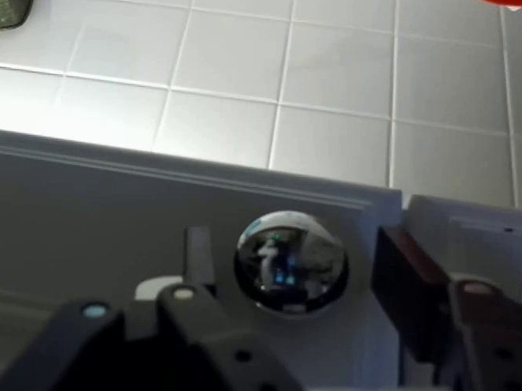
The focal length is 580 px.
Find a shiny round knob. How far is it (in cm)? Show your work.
Position in the image: (291, 266)
Edges: (235, 262), (347, 262)
Size in the image = 347 - 235 = 112 px
Real size ~ 3.3 cm
Distance from the camera = focal length * real size / size in the image = 580 * 3.3 / 112 = 17.1 cm
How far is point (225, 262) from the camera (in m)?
0.180
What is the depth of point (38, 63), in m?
0.632
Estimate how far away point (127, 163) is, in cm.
19.8
